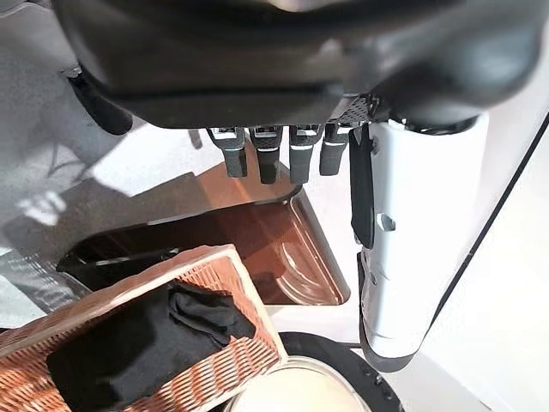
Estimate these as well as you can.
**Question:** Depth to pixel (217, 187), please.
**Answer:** 0.665 m

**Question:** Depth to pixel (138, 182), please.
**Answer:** 0.582 m

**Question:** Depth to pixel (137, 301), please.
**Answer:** 0.311 m

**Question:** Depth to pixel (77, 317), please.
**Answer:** 0.278 m

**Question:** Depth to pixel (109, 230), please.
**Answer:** 0.588 m

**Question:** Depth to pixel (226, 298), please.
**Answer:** 0.372 m

